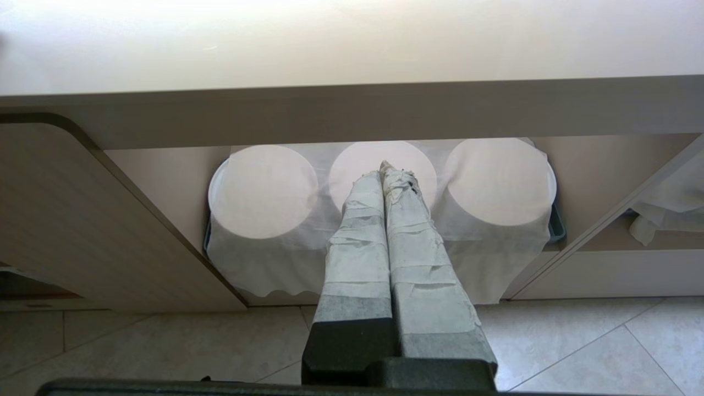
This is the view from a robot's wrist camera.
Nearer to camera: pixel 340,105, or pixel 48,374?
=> pixel 340,105
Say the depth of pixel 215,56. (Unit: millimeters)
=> 377 millimetres
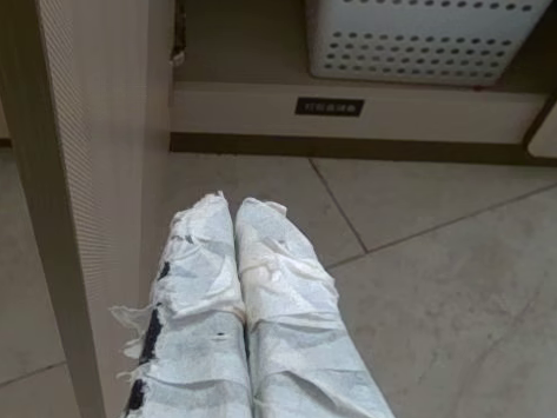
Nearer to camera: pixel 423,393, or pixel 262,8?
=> pixel 423,393
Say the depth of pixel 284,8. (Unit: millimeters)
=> 935 millimetres
